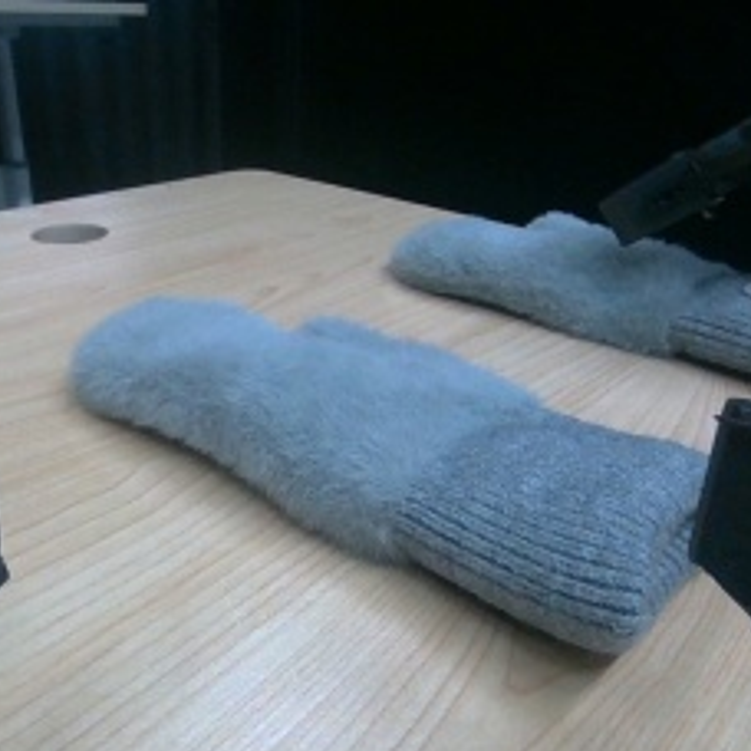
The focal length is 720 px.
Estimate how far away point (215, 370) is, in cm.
23.2
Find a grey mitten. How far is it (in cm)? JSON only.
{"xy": [400, 449], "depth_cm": 19.5}
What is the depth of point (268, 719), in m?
0.15
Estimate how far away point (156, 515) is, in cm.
21.1
